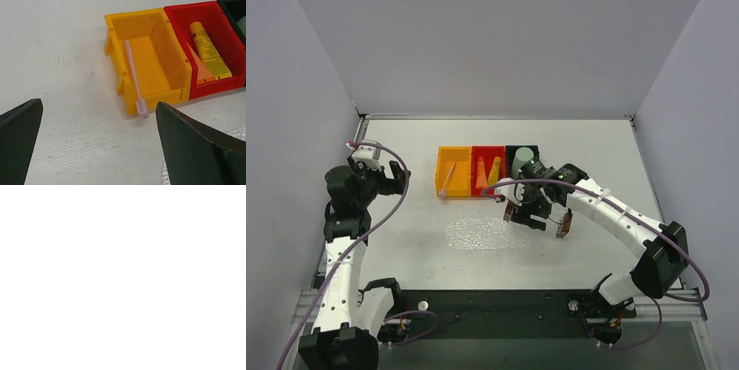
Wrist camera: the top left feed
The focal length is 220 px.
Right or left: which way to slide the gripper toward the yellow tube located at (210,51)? right
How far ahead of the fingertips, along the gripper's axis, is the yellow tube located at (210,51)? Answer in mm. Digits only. 237
